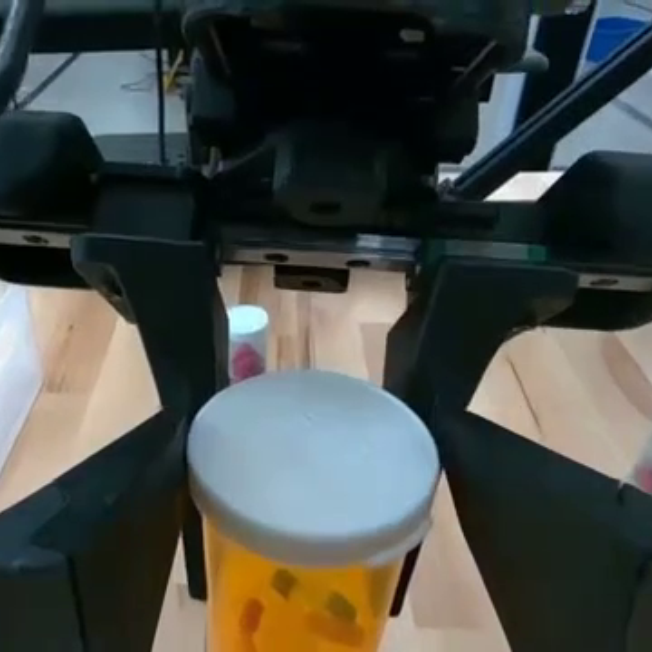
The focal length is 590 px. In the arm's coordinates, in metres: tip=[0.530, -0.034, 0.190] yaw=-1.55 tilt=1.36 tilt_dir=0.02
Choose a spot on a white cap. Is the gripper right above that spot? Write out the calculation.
White cap: pixel (310, 446)
Where the gripper would land: (320, 433)
Gap right in the picture ≈ -0.002 m
Gap up in the picture ≈ -0.006 m
Picture right, in the arm's axes = (cos(yaw), sin(yaw)) = (cos(-1.55), sin(-1.55)) = (0.021, -1.000)
Picture up, in the arm's axes = (-sin(yaw), cos(yaw)) = (1.000, 0.021)
Move = gap right × picture right + gap up × picture up = -0.002 × (0.021, -1.000) + (-0.006) × (1.000, 0.021) = (-0.006, 0.002) m
Target = tip + move = (0.530, -0.034) + (-0.006, 0.002) = (0.524, -0.032) m
Length of the move = √((-0.006)² + 0.002²) = 0.006 m
Lined up (within 0.02 m)? 0.006 < 0.02, so yes
